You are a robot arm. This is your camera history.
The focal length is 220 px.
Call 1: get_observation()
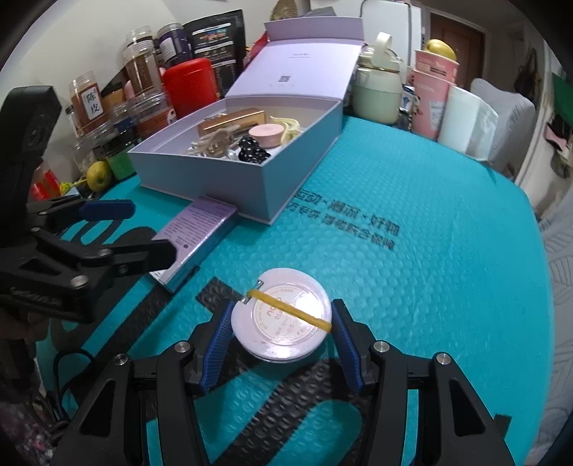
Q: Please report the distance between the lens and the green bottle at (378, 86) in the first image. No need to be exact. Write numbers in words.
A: twenty-nine centimetres
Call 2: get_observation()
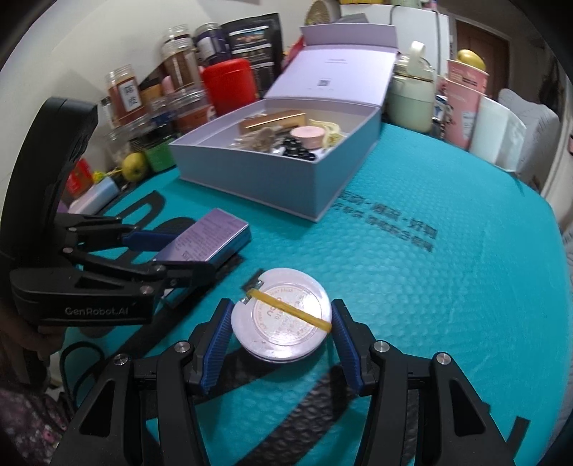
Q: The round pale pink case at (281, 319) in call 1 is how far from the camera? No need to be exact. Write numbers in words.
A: eleven centimetres
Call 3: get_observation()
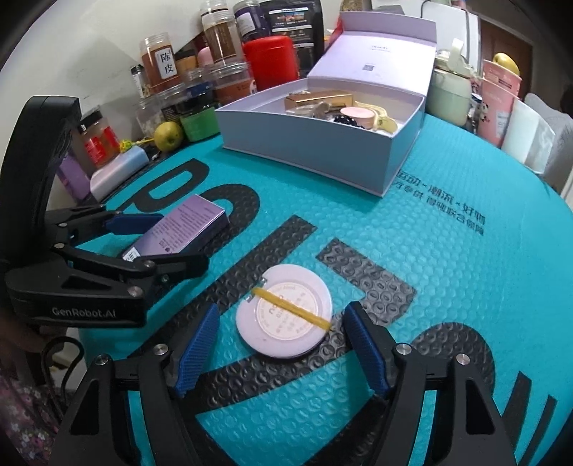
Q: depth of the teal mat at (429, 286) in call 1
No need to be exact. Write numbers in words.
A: fourteen centimetres
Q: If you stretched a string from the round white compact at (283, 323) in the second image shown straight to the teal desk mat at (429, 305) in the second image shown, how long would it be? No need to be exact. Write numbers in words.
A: ten centimetres
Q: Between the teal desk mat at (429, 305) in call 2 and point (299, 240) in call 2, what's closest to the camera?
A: the teal desk mat at (429, 305) in call 2
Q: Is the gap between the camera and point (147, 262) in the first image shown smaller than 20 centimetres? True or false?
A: true
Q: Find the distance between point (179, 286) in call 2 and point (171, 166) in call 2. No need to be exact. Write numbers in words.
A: twenty-eight centimetres
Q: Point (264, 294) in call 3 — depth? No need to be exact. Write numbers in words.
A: twelve centimetres
